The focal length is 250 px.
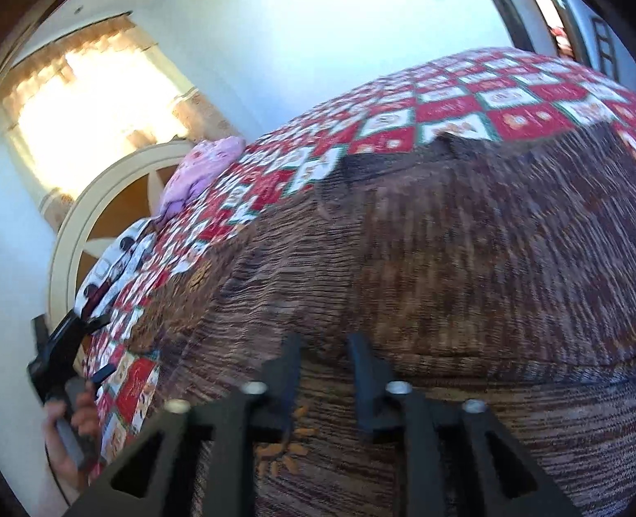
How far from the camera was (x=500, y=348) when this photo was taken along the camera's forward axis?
67mm

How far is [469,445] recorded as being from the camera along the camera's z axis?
4.2 cm

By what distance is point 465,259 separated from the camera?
101mm

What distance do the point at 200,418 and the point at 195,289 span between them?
0.740 ft

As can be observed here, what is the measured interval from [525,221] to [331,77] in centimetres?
205.2

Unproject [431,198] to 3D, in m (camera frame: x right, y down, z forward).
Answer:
(0.069, -0.038, 0.142)

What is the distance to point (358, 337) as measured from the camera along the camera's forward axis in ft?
0.34

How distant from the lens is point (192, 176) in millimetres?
1049

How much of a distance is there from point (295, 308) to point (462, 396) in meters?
0.10

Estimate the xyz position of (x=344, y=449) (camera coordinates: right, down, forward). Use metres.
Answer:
(0.009, 0.069, 0.073)

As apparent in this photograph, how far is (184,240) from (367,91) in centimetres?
66.4

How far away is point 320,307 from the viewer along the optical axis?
131mm

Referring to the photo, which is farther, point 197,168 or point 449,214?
point 197,168

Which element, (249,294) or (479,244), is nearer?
(479,244)

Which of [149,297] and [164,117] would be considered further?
[164,117]

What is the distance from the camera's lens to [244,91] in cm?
184.0

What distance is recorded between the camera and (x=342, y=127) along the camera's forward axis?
39.2 cm

